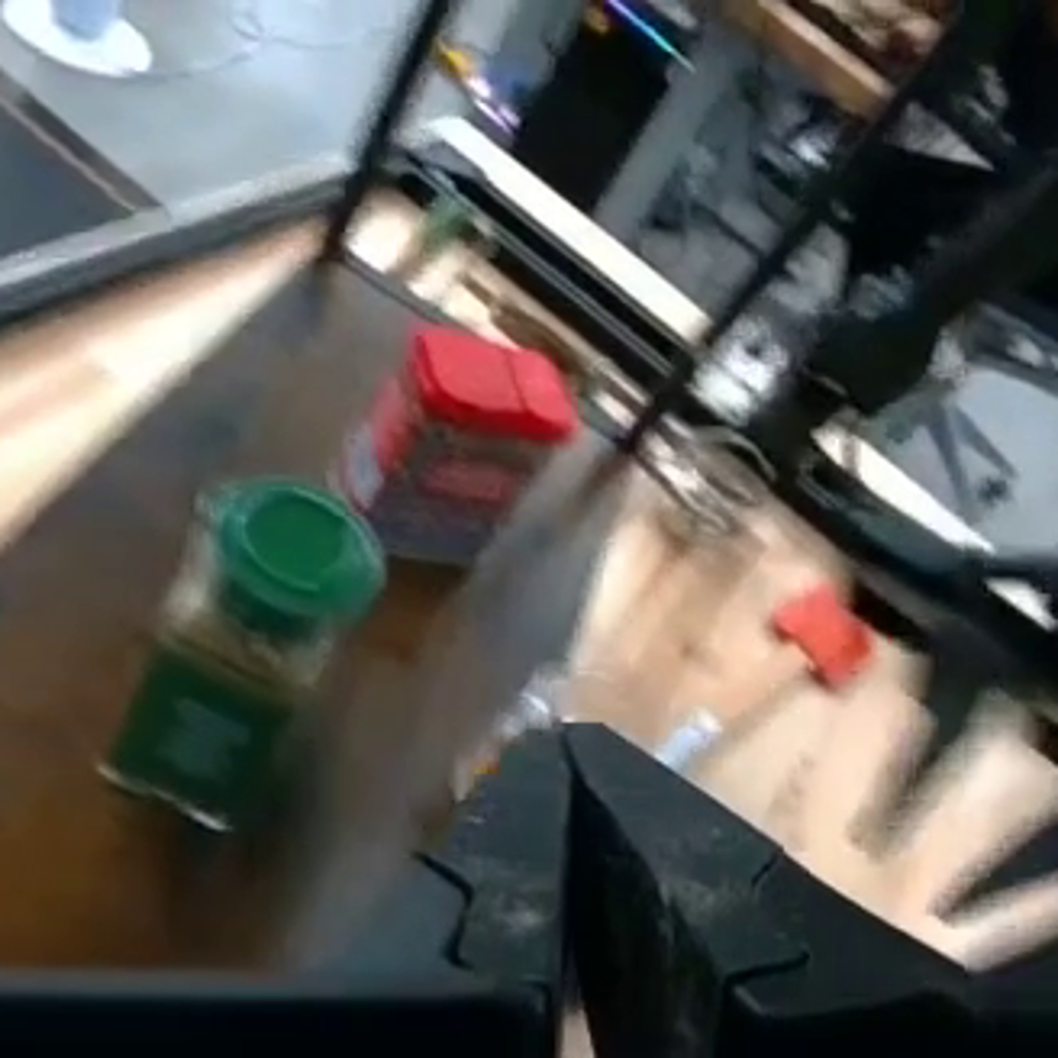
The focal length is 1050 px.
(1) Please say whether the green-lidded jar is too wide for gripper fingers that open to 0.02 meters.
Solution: Yes
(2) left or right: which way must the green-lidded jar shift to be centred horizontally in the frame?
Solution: Right
